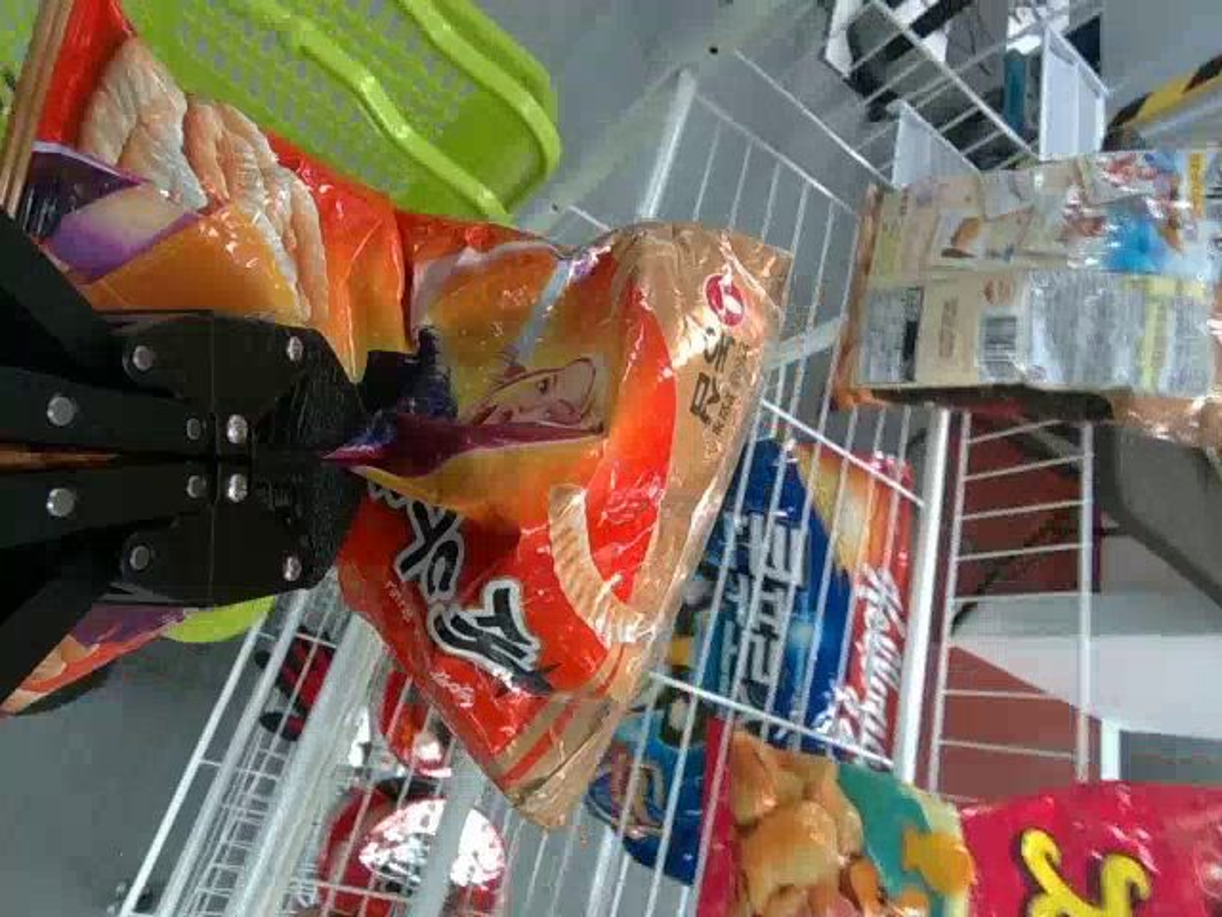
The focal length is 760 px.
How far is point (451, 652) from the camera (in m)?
0.166
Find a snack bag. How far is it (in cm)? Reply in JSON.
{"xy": [1045, 291], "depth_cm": 39.4}
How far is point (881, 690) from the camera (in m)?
0.435
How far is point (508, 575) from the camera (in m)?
0.156
